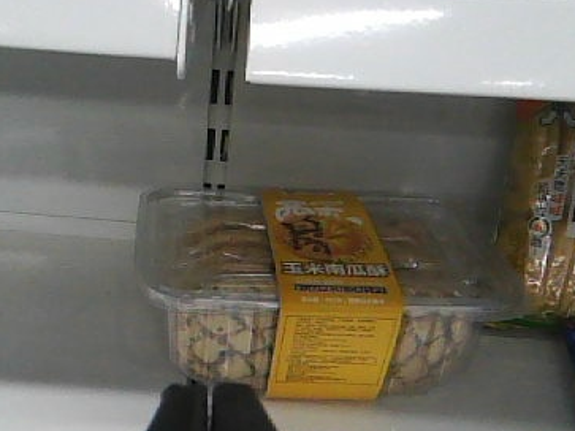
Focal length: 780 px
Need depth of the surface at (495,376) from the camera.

22.2 in

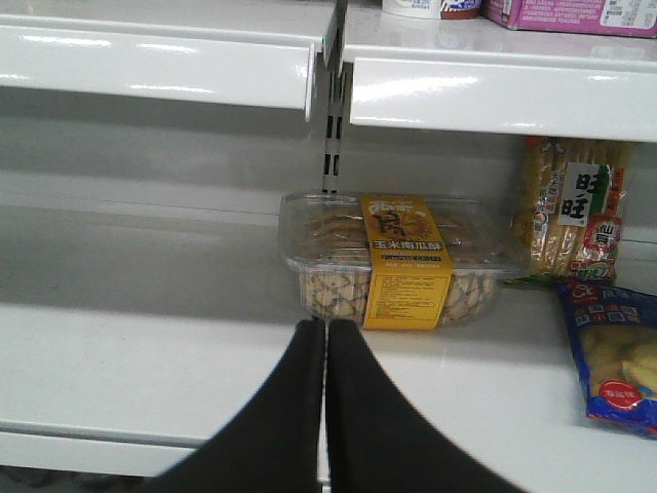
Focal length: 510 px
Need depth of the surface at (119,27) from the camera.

9.7 in

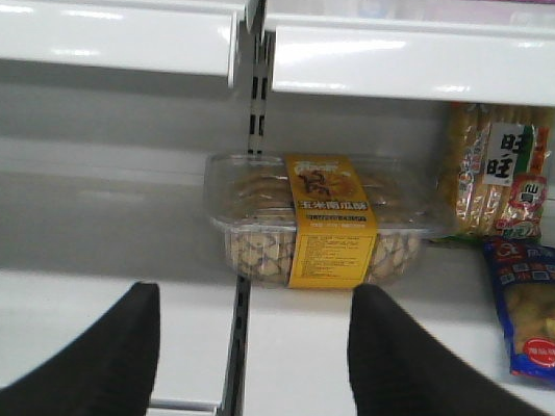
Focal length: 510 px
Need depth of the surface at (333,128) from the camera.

25.5 in

